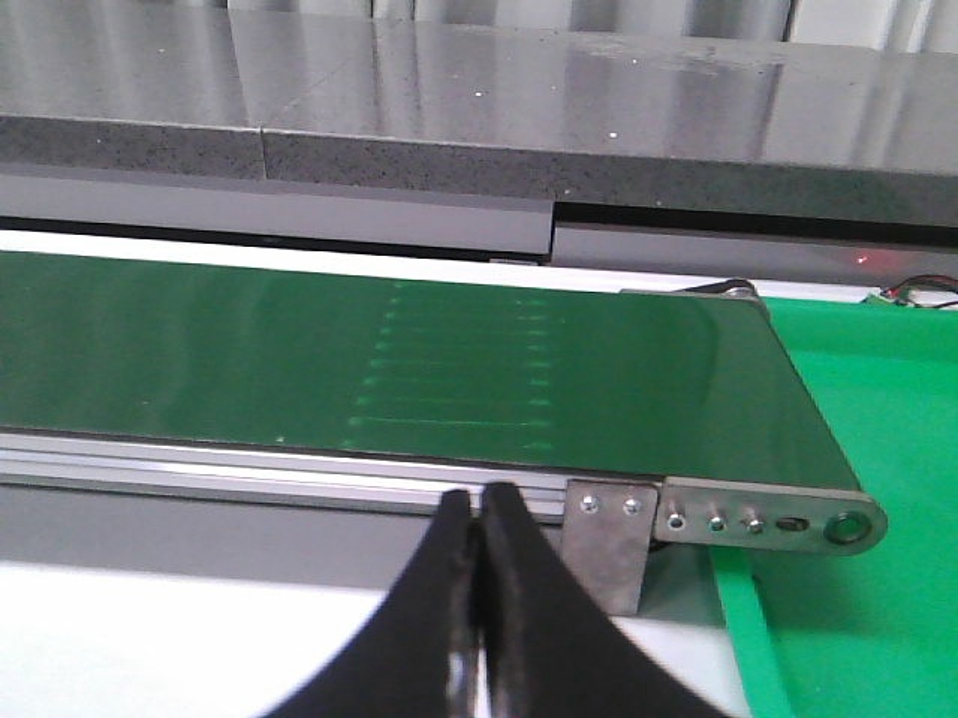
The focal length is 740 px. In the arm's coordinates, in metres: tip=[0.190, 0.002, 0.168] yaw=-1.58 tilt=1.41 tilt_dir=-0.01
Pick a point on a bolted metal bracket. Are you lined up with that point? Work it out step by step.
Bolted metal bracket: at (609, 515)
Going straight down, the gripper lands: below the image
Error right in the image ≈ 0.048 m
Error up in the image ≈ 0.122 m
Image right, in the arm's axes = (cos(yaw), sin(yaw)) = (cos(-1.58), sin(-1.58)) = (-0.009, -1.000)
Image up, in the arm's axes = (-sin(yaw), cos(yaw)) = (1.000, -0.009)
Move = error right × image right + error up × image up = 0.048 × (-0.009, -1.000) + 0.122 × (1.000, -0.009) = (0.122, -0.049) m
Target = tip + move = (0.190, 0.002) + (0.122, -0.049) = (0.312, -0.047) m
Length of the move = √(0.122² + (-0.049)²) = 0.131 m
Lined up (within 0.02 m)? 0.131 ≥ 0.02, so no
